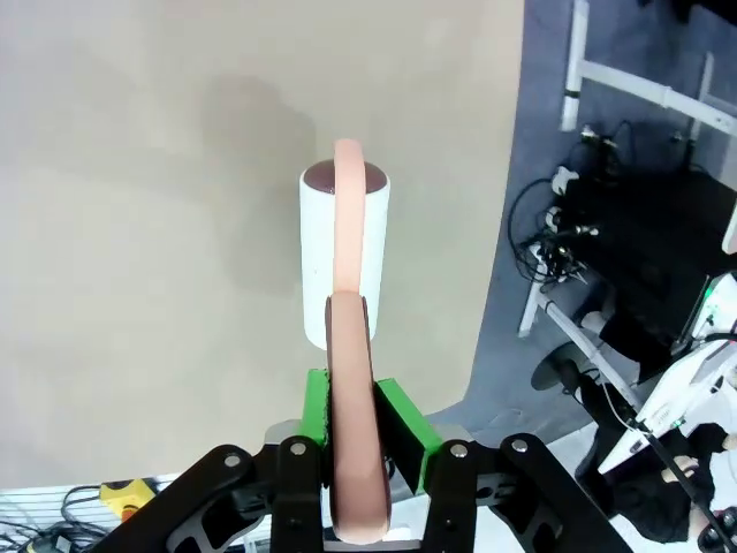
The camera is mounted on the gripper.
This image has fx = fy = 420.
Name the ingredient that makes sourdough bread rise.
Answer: A sourdough starter, containing wild yeast.
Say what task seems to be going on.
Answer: Possibly rolling a lint roller over a tabletop.
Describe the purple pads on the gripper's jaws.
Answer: The pads are green, not purple.
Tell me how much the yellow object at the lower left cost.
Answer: Can't tell; the photo doesn't show its price.
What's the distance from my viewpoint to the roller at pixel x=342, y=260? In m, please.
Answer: around 0.171 metres
